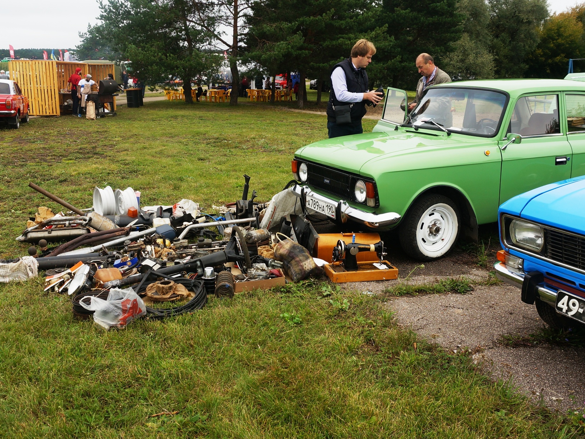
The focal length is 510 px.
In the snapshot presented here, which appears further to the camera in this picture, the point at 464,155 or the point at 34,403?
the point at 464,155

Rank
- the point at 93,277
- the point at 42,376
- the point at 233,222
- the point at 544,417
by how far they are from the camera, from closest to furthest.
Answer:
1. the point at 544,417
2. the point at 42,376
3. the point at 93,277
4. the point at 233,222

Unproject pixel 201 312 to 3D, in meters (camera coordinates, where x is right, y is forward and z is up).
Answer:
(-0.70, 4.00, -0.72)

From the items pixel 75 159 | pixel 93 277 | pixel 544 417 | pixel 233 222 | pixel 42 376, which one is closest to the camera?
pixel 544 417

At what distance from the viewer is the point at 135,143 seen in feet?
46.8

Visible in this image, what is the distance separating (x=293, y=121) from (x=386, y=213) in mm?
17649

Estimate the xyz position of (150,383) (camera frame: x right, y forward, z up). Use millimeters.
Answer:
(-848, 3120, -983)

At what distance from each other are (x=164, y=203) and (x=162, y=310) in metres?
3.72

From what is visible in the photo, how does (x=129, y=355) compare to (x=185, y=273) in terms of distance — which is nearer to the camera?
(x=129, y=355)

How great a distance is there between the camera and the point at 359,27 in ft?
86.9

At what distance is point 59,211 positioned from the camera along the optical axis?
23.0ft

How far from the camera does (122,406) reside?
2.95m

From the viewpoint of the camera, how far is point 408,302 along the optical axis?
4.27 metres

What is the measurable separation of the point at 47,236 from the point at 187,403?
3.53 metres

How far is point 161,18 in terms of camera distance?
2569 centimetres

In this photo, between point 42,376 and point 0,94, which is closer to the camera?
point 42,376

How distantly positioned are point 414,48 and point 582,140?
28.2 m

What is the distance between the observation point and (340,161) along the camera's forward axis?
5115 millimetres

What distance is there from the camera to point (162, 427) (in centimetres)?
274

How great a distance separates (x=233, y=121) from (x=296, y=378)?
62.6 feet

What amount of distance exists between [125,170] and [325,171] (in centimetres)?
604

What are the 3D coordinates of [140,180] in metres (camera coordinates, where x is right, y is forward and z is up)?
(-2.67, 9.20, 0.70)

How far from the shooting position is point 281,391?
9.85 ft
